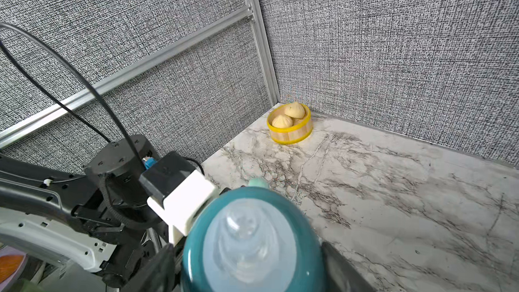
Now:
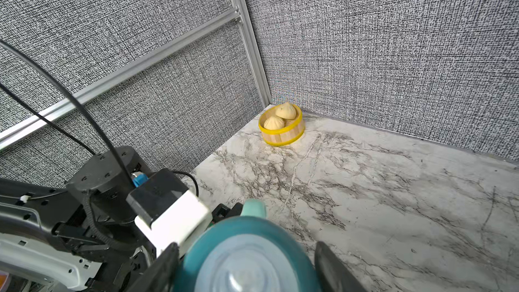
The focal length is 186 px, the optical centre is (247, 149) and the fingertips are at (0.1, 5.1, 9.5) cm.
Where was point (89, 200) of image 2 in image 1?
[105, 183]
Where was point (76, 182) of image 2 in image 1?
[93, 166]
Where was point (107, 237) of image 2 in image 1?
[122, 216]
